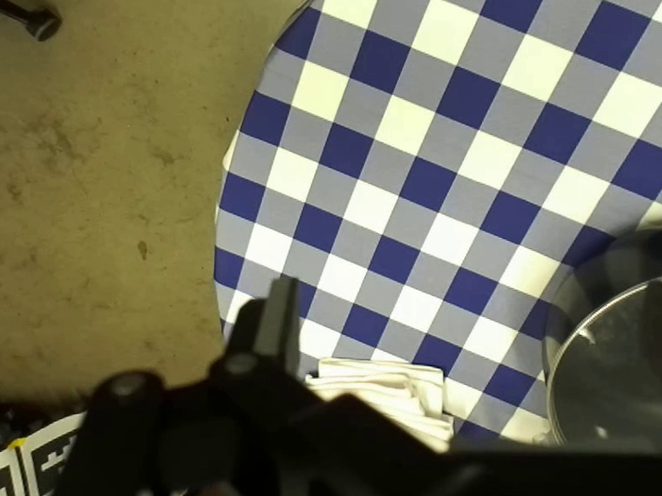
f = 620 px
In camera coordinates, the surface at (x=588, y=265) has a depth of 54.0 centimeters.
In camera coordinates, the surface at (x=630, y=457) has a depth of 9.6 centimeters.
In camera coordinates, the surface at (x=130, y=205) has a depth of 161.9 centimeters.
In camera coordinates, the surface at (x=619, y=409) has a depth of 52.2 centimeters.
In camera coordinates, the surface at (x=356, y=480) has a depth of 8.4 centimeters.
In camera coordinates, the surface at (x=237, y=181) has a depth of 62.7 centimeters.
